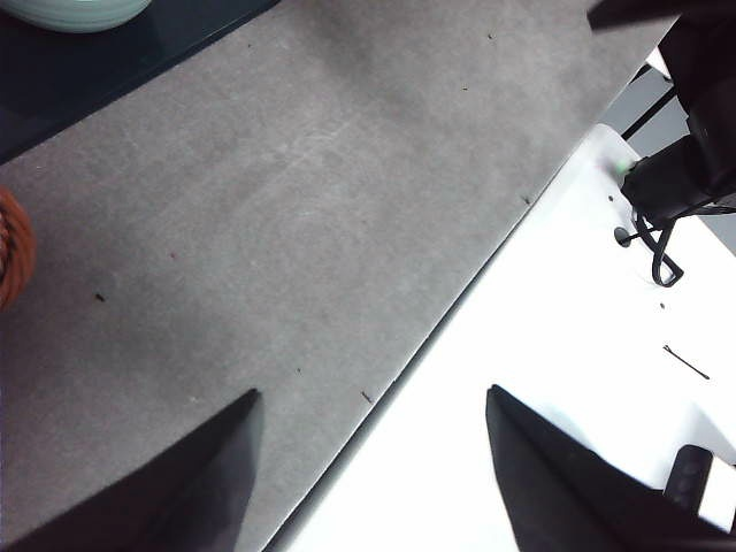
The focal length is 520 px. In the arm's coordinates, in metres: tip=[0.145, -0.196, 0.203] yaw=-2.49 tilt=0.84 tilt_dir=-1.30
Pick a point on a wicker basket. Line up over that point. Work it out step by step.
Wicker basket: pixel (16, 232)
Where the gripper would land: (248, 458)
Offset right in the picture ≈ -0.112 m
Offset up in the picture ≈ 0.081 m
Picture right, in the arm's axes = (cos(yaw), sin(yaw)) = (cos(-2.49), sin(-2.49)) = (-0.795, -0.606)
Picture up, in the arm's axes = (-sin(yaw), cos(yaw)) = (0.606, -0.795)
Move = offset right × picture right + offset up × picture up = -0.112 × (-0.795, -0.606) + 0.081 × (0.606, -0.795) = (0.138, 0.003) m
Goal = tip + move = (0.145, -0.196) + (0.138, 0.003) = (0.283, -0.193) m
Length of the move = √(0.138² + 0.003²) = 0.138 m
Lined up to begin with (within 0.02 m)? 0.138 ≥ 0.02, so no
